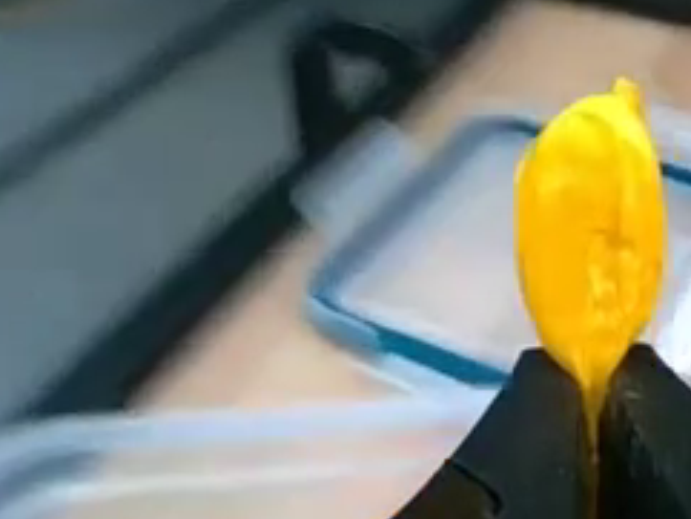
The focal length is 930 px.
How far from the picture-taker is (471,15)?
0.542 meters

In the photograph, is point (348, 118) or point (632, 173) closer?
point (632, 173)

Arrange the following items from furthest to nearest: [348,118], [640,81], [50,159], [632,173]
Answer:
[50,159], [640,81], [348,118], [632,173]

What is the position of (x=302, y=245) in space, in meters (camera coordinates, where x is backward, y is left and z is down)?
(-0.394, 0.016, -0.006)

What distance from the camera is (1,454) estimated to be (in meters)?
0.236

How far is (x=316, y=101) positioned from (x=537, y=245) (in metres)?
0.415

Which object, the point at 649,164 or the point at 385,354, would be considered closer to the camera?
the point at 649,164

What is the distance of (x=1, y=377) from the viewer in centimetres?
156.5

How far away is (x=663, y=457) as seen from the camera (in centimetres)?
7.3

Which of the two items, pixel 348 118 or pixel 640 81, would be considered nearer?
pixel 348 118

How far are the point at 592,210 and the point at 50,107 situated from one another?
226.9cm

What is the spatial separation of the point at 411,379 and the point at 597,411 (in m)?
0.247

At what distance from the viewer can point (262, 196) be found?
39.8 centimetres

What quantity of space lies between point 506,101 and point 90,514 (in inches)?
11.34

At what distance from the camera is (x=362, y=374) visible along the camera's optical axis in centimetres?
33.8

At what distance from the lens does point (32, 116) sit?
2.197 m

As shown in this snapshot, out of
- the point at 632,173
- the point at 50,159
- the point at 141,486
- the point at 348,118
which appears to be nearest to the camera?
the point at 632,173

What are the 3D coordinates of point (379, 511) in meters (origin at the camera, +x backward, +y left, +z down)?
(-0.294, -0.012, 0.078)

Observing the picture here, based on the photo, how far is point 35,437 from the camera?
0.789 feet

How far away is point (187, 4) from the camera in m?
2.645

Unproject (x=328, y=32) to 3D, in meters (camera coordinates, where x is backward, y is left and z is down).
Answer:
(-0.495, 0.007, -0.120)

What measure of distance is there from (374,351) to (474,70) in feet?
0.751
